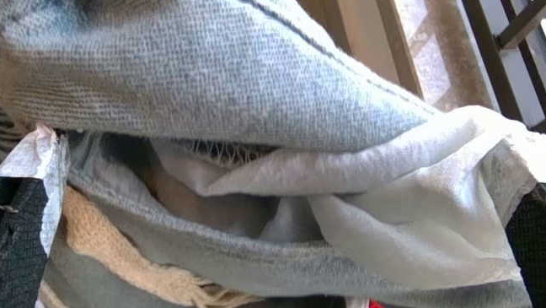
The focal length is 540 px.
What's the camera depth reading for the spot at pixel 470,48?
About 76.3 cm.
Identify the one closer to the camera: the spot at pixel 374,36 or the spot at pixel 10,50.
The spot at pixel 10,50.
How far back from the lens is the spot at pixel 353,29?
About 93.9 cm.
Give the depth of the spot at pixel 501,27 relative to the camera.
About 72.9 cm.
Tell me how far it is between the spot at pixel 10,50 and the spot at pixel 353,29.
About 86.8 cm.
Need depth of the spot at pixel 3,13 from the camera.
About 11.8 cm.
